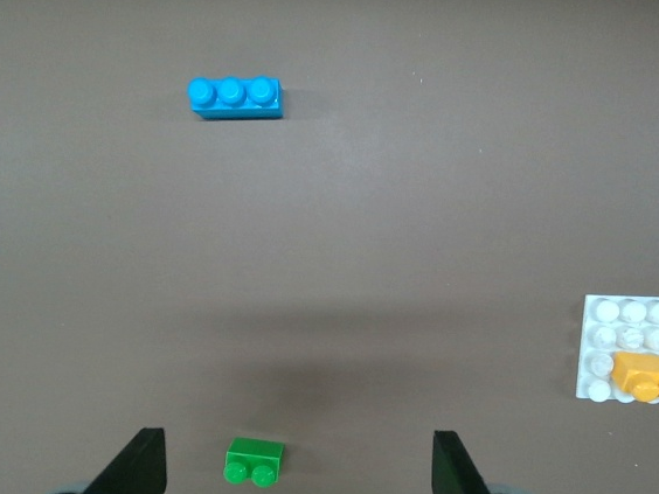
### Any idea how wide the green brick at pixel x=254, y=460 is?
A) 2.2 cm
B) 6.3 cm
C) 3.7 cm
B) 6.3 cm

### What depth would a depth sensor at the camera report for the block at pixel x=652, y=377?
A) 33.5 cm
B) 48.9 cm
C) 22.9 cm
B) 48.9 cm

### the depth at the green brick at pixel x=254, y=460?
A) 89.2 cm
B) 30.2 cm
C) 153.5 cm
D) 51.9 cm
D) 51.9 cm

